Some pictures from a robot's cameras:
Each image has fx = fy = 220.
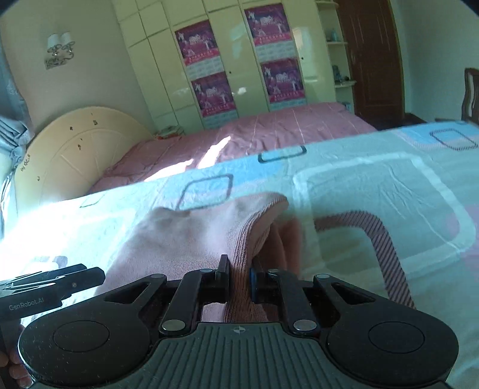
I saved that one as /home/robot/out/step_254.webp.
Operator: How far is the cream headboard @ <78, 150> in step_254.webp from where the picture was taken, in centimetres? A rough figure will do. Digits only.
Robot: 131
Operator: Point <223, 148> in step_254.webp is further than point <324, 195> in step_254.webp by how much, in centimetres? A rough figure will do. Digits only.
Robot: 91
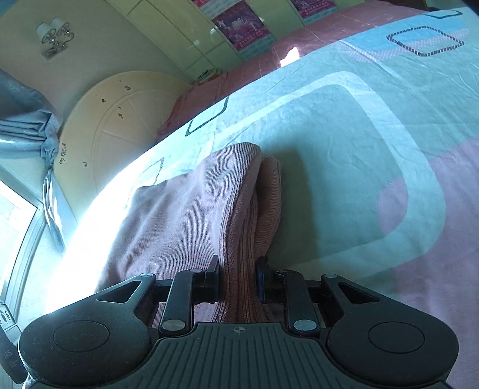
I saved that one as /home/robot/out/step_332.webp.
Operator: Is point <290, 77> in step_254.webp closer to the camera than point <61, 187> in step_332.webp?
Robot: no
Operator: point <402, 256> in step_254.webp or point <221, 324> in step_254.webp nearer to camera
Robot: point <221, 324> in step_254.webp
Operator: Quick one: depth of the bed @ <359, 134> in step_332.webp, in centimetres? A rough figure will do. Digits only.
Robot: 17
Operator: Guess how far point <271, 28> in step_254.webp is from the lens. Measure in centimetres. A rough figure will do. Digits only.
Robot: 168
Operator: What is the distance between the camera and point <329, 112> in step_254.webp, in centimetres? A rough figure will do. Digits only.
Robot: 134
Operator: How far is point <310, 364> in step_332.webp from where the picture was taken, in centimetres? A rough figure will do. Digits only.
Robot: 4
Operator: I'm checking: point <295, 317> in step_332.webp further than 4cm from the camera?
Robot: yes
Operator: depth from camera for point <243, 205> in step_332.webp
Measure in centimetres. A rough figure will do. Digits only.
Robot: 13
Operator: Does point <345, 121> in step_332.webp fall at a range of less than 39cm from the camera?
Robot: yes
